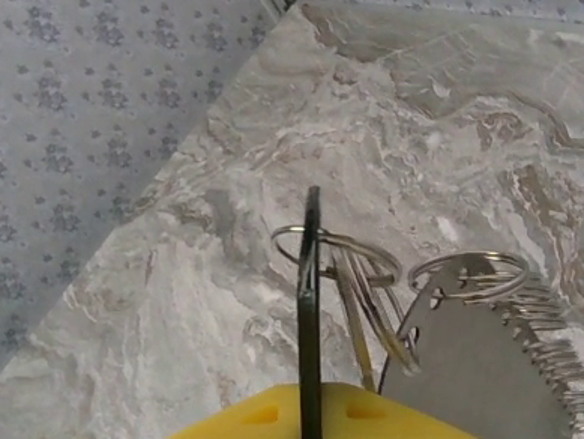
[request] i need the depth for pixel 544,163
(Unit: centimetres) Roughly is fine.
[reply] 53 centimetres, roughly.
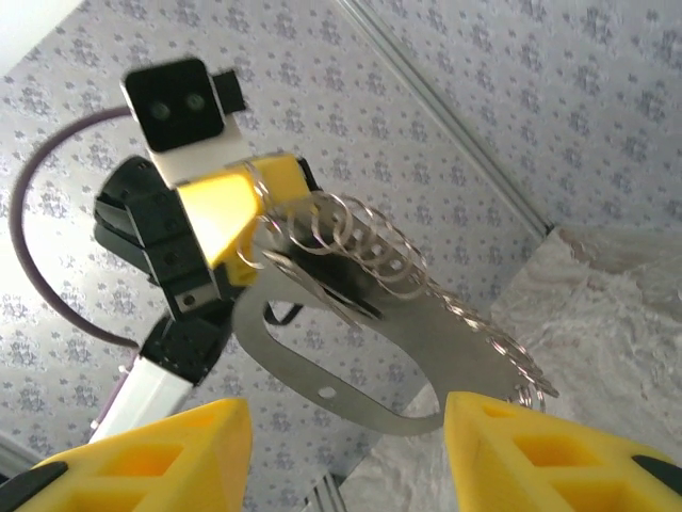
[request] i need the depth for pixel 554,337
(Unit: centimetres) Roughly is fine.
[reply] 69 centimetres, roughly.
